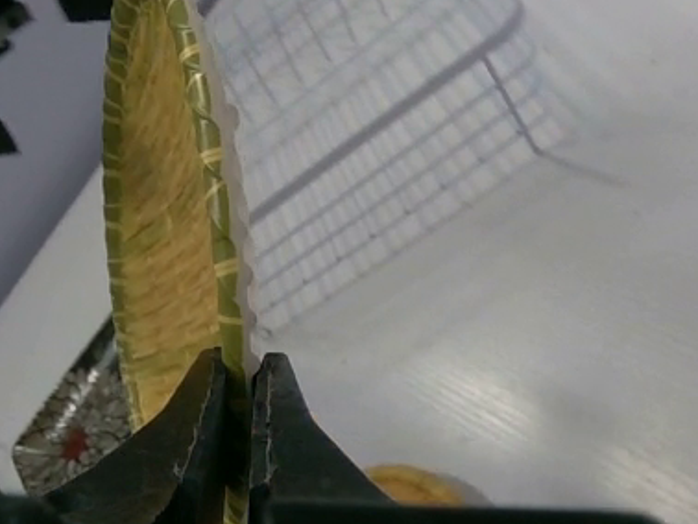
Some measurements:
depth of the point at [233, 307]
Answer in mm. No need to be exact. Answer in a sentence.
Relative to the camera, the point at [233, 307] sits at a depth of 130mm.
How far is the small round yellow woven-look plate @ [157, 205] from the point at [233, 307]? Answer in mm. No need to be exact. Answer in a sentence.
The 3D distance between the small round yellow woven-look plate @ [157, 205] and the point at [233, 307] comes to 105mm.
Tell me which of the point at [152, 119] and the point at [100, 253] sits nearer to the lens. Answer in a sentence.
Of the point at [152, 119] and the point at [100, 253], the shallower in depth is the point at [152, 119].
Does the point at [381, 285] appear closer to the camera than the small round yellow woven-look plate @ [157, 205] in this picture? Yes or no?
no
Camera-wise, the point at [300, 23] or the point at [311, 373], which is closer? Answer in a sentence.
For the point at [300, 23] versus the point at [311, 373], closer to the camera is the point at [311, 373].
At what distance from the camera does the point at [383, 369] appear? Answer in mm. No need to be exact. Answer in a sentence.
From where the picture was taken, the point at [383, 369] is about 481mm away.
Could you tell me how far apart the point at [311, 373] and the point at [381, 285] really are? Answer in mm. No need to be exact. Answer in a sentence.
In the real scene, the point at [311, 373] and the point at [381, 285] are separated by 80mm, point to point.
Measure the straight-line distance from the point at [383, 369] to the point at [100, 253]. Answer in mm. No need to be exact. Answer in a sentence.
distance from the point at [383, 369] to the point at [100, 253] is roughly 407mm
